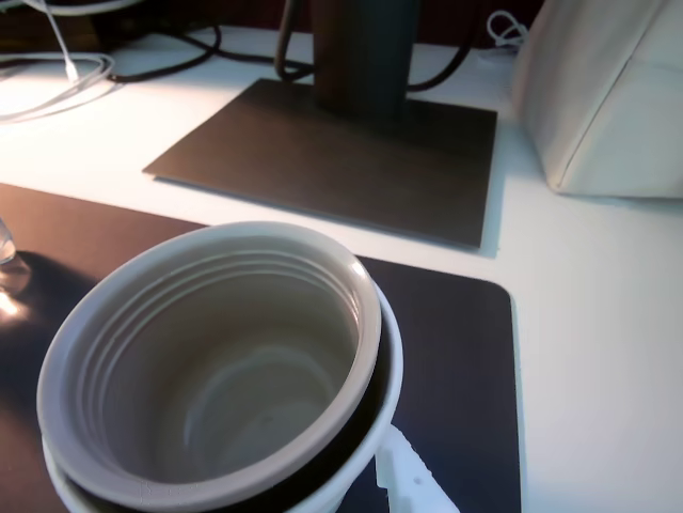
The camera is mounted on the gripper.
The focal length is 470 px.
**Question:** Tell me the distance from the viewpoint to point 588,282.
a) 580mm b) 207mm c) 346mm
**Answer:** b

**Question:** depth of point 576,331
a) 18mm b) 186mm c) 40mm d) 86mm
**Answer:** b

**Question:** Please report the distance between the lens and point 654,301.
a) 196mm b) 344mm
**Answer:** a

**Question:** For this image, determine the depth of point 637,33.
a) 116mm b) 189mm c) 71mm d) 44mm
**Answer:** b

